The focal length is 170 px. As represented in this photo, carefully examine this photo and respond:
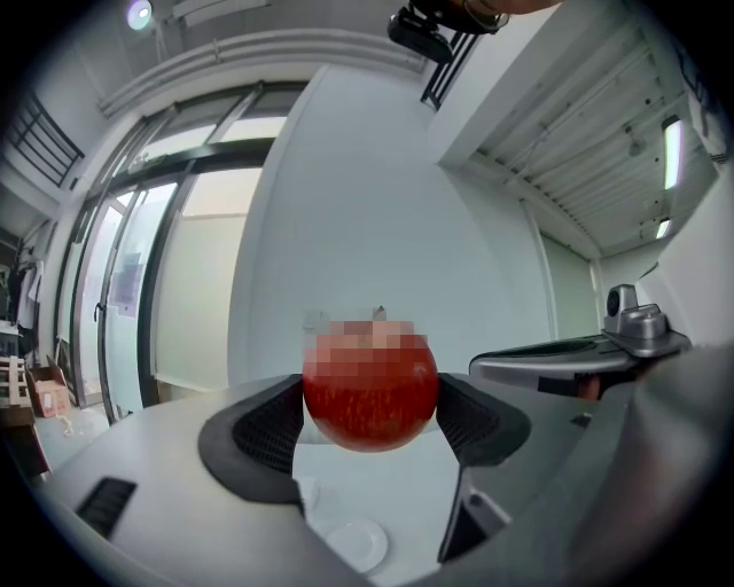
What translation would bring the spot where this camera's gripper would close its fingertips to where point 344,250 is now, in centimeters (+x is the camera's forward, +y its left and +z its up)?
(68.6, 12.6, 25.1)

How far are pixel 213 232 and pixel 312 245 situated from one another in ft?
2.921

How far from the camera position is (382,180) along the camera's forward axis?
0.930m

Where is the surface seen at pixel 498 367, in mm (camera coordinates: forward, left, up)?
(95, -86, -50)

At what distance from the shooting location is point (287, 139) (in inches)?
32.96

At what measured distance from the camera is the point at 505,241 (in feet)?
3.724

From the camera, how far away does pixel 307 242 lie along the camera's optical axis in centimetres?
76.1

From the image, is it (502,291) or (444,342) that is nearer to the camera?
(444,342)

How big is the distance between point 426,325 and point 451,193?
0.945m

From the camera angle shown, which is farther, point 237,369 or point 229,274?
point 229,274

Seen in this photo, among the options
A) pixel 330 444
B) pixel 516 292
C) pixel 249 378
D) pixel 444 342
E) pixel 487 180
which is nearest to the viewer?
pixel 330 444

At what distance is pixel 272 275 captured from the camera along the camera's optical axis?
0.698 m

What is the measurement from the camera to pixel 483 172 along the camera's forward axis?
115.6cm

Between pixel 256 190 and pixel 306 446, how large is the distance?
1187mm

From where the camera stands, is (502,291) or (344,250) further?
(502,291)

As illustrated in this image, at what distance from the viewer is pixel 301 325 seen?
27.34 inches

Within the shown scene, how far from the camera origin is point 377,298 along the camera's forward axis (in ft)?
2.593

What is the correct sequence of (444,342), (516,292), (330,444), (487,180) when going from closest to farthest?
(330,444) < (444,342) < (516,292) < (487,180)

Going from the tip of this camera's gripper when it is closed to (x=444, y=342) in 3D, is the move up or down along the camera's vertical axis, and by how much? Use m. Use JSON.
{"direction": "down", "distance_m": 0.204}

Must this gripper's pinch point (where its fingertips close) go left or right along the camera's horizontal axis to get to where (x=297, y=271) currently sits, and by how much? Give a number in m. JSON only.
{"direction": "left", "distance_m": 0.327}

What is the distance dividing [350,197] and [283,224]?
0.372 m

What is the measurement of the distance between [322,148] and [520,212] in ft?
6.083

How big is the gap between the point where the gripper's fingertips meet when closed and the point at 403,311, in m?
0.711

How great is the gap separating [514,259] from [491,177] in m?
0.775

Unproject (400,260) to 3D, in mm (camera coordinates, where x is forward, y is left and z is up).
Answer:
(854, -156, 159)

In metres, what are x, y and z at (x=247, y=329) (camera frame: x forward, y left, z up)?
(0.627, 0.511, -0.156)

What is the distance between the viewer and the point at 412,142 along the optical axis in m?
1.084
